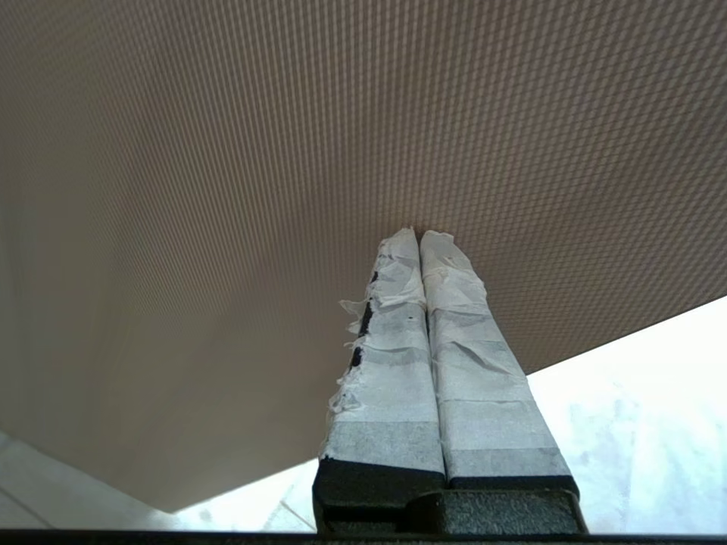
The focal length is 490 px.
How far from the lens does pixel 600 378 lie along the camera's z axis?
1270 mm

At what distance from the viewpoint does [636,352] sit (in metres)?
1.411

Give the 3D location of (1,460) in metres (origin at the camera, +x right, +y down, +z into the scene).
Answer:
(-0.442, 0.231, 0.605)

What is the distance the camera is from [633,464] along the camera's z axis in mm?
1171

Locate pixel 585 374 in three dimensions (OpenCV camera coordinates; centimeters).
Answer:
(56.7, 26.1, 123.7)

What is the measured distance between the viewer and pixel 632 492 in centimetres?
111.8

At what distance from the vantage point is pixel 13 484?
1.965ft

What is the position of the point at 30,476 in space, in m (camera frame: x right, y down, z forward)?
(-0.412, 0.253, 0.611)

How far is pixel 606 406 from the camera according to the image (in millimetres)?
1231

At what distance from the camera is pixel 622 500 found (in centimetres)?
108.7

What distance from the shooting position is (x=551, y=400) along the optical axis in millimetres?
1131

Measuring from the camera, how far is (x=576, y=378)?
121.9cm
